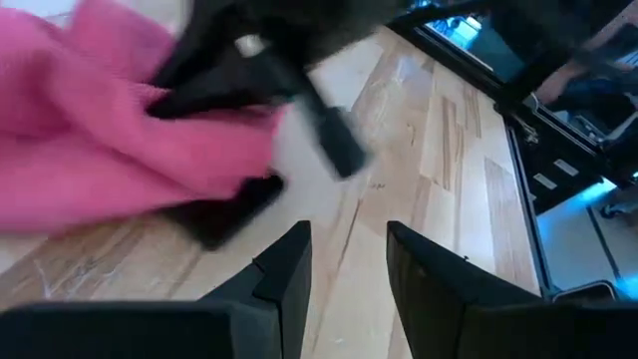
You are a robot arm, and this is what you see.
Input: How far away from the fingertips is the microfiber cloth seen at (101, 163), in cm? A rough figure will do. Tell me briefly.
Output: Something like 12 cm.
